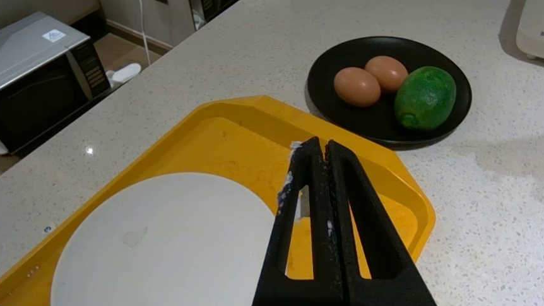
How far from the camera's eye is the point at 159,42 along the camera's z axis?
81.95 inches

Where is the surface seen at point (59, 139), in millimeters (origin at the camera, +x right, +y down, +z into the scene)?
(-251, -15, 490)

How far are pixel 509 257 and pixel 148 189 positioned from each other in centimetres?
35.7

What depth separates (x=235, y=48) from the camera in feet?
1.988

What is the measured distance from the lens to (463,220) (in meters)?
0.401

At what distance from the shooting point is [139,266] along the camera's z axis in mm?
379

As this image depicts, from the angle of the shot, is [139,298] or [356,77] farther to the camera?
[356,77]

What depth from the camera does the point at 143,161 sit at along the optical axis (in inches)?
17.39

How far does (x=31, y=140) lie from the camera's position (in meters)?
1.681

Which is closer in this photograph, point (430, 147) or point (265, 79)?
point (430, 147)

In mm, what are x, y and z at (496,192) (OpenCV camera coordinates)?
(238, 41, 421)

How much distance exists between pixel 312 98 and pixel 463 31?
292 millimetres

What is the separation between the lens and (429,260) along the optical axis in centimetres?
37.4

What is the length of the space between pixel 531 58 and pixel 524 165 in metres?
0.204

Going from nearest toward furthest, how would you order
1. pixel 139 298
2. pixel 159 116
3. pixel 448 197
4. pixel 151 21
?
1. pixel 139 298
2. pixel 448 197
3. pixel 159 116
4. pixel 151 21

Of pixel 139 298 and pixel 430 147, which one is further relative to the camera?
pixel 430 147

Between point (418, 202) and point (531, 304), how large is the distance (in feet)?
0.431

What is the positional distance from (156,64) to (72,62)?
1300mm

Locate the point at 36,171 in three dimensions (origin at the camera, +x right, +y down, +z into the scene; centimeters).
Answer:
(-26.1, 2.1, 45.8)

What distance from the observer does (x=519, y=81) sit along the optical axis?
0.536 m

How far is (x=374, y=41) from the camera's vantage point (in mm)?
579

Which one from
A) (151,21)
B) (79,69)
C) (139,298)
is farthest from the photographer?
(151,21)

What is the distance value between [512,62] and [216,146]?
1.399 ft
